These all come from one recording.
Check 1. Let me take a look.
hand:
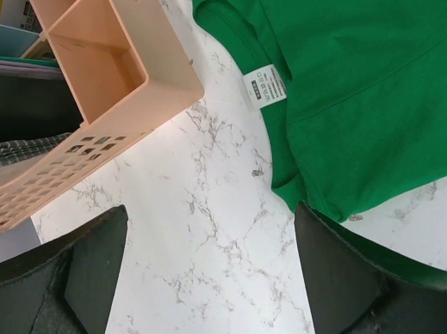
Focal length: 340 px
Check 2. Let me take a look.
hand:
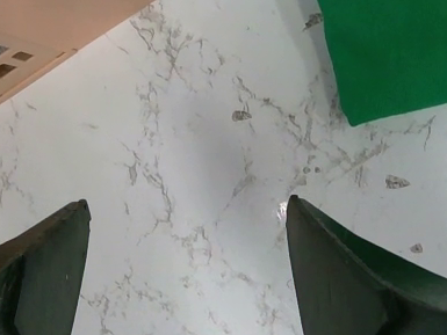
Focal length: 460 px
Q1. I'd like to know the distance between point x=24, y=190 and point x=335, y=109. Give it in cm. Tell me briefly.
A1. About 19.7 cm, straight-line.

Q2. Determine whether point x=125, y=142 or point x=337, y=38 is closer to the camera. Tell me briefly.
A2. Going with point x=337, y=38.

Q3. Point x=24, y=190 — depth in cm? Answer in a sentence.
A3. It's 28.7 cm away.

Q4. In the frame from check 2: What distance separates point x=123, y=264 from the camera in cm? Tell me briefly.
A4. About 27.1 cm from the camera.

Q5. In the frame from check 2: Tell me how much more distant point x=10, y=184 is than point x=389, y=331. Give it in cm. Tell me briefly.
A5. About 21.4 cm further away.

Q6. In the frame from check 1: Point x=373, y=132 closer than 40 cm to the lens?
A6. yes

